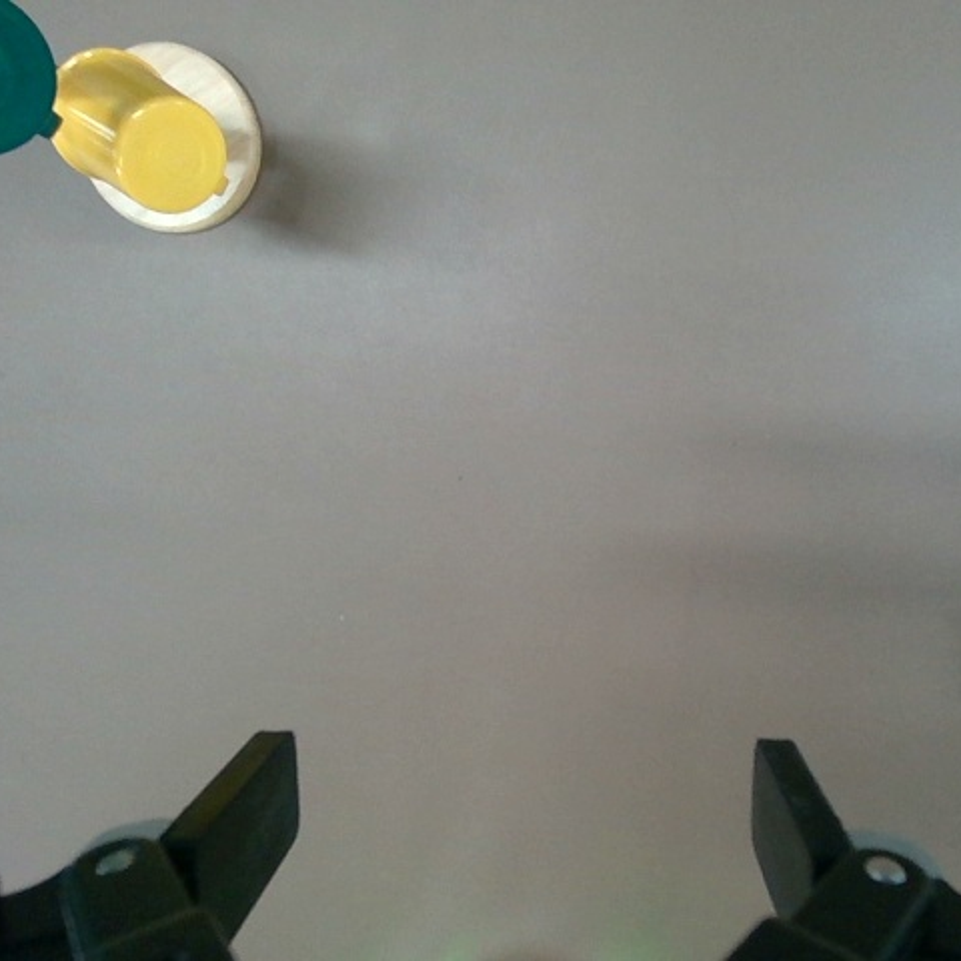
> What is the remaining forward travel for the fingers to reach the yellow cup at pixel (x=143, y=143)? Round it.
29 cm
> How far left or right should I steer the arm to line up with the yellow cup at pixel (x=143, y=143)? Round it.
23 cm to the left
